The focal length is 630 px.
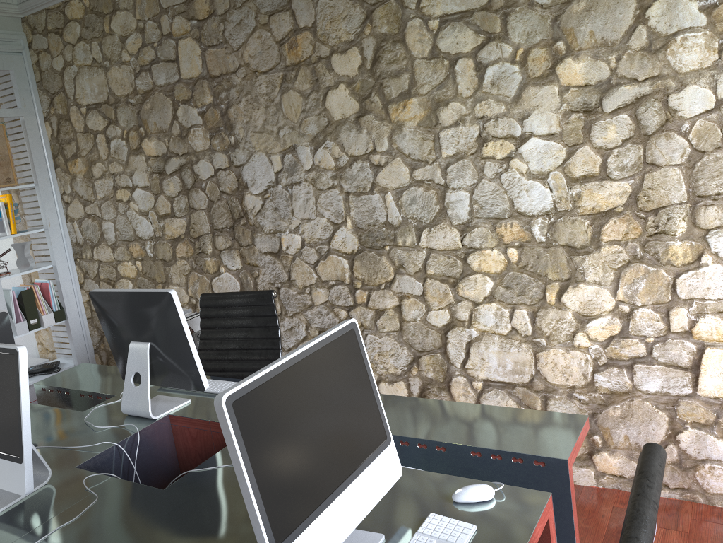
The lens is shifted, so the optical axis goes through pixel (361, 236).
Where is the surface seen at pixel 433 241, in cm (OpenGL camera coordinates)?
(34, -2, -294)

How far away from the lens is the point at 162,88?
366 cm

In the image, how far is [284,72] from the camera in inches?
126

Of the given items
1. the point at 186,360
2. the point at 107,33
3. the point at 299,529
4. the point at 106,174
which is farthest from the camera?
the point at 106,174

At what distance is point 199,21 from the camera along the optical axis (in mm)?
3418

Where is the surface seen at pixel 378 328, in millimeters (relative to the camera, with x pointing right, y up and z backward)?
(85, -470, -3203)

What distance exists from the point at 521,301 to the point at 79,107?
10.1 feet

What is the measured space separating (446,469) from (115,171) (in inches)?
119

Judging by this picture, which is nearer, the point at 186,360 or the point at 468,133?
the point at 186,360

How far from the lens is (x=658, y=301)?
2.49m

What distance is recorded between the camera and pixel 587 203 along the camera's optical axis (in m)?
2.55

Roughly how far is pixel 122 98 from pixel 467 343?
256 cm

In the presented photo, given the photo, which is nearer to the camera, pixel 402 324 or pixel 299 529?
pixel 299 529

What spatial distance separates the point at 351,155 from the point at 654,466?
2231mm

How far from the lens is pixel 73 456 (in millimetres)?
2131

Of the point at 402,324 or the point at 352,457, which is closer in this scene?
the point at 352,457

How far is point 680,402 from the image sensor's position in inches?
99.3

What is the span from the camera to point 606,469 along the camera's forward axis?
2.73 metres

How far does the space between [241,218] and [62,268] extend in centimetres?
166

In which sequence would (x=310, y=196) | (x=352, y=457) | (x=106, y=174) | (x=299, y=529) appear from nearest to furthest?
(x=299, y=529) < (x=352, y=457) < (x=310, y=196) < (x=106, y=174)

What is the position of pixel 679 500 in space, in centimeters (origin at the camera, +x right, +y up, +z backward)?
(132, -109, -260)

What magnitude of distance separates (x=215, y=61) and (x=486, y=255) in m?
1.81

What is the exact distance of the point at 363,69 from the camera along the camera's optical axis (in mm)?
2959
